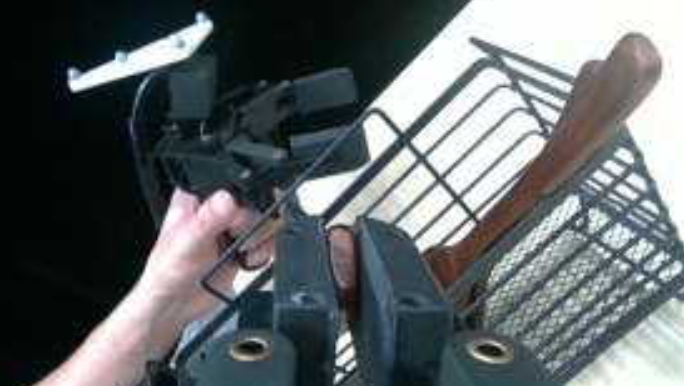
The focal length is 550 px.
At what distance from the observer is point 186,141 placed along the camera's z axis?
0.319m

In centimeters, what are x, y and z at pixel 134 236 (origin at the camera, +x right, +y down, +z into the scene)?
(-45.7, 9.6, 115.1)

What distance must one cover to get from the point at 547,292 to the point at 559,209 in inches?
2.04

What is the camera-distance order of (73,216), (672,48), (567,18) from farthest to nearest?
1. (73,216)
2. (567,18)
3. (672,48)

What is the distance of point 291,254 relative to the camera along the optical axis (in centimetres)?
9.3

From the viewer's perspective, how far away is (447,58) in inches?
18.48

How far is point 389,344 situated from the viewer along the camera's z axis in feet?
0.250

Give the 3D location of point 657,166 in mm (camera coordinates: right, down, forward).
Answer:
(166, -13, 309)

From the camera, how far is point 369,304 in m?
0.091

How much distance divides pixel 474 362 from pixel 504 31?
0.417 m

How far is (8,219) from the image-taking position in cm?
102.3

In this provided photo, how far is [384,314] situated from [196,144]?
0.255 meters

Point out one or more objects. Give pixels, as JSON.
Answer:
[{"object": "brown handle", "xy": [342, 279]}]

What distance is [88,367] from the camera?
1.194 feet

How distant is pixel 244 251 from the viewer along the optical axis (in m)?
0.360

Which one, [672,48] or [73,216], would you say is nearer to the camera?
[672,48]

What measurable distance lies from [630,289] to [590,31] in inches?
8.02

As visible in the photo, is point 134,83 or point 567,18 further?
point 134,83
